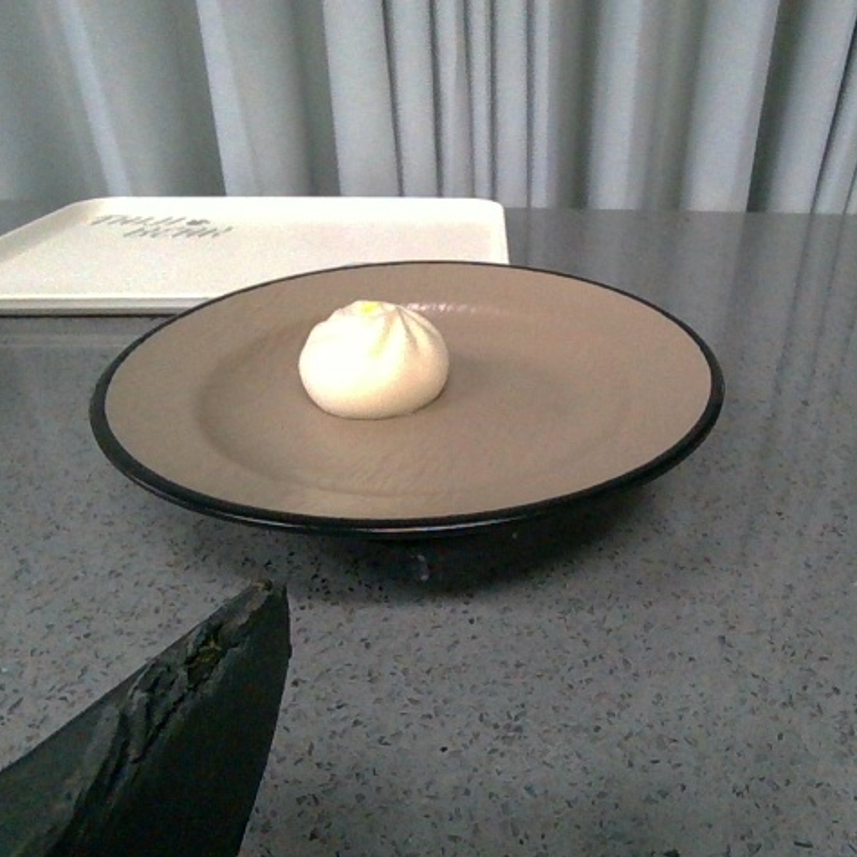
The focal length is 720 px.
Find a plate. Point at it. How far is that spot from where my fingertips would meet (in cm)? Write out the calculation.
Where the fingertips would meet: pixel (562, 602), depth ≈ 10.0 cm
Plate: pixel (580, 392), depth ≈ 29.3 cm
Ahead = object depth − fingertip depth = 29.3 − 10.0 = 19.3 cm
Right of the fingertips ≈ 2.2 cm
Down from the fingertips ≈ -4.3 cm
Total distance = √(ahead² + right² + down²) = √(19.3² + 2.2² + (-4.3)²) = 19.9 cm
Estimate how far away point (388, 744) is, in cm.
17.9
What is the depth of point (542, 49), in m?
0.623
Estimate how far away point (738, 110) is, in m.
0.648
